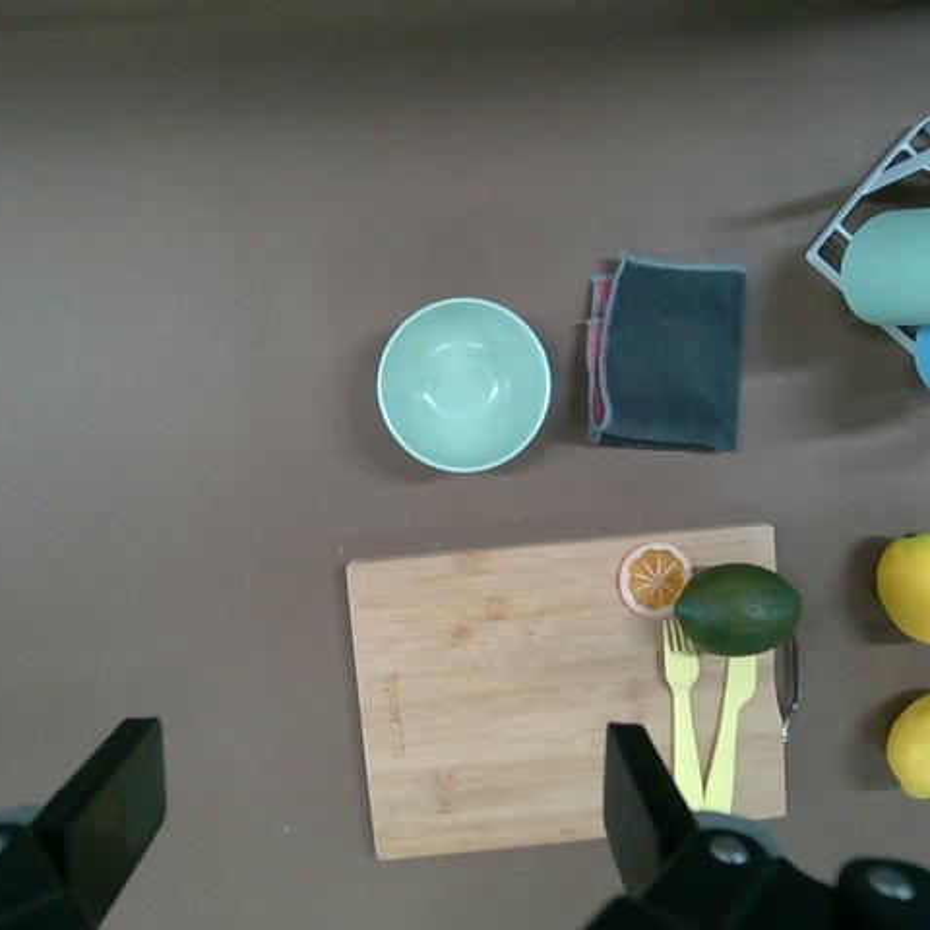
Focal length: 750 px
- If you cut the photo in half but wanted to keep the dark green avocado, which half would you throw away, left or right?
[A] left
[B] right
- [A]
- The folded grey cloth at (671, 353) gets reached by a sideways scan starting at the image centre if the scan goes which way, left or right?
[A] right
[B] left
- [A]
